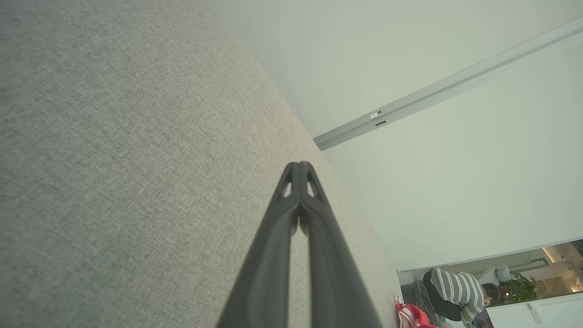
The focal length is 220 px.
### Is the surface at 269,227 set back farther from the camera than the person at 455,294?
No

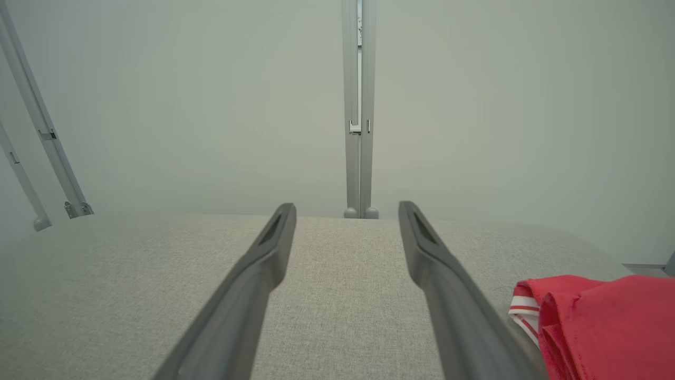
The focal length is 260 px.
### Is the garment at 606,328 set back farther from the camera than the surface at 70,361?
No

